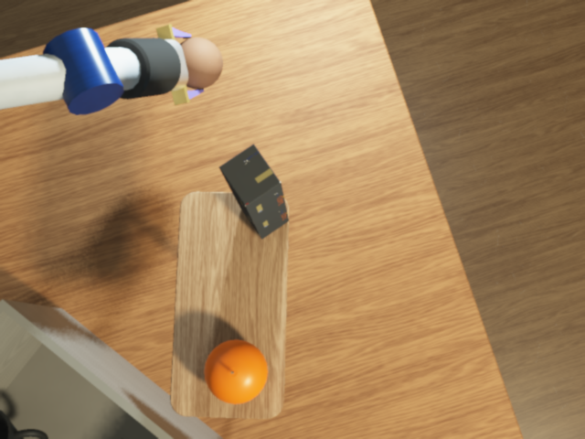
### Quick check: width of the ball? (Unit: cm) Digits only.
4.7

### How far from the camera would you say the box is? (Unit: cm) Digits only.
66.9

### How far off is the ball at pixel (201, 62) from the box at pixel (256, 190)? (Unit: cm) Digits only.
35.3

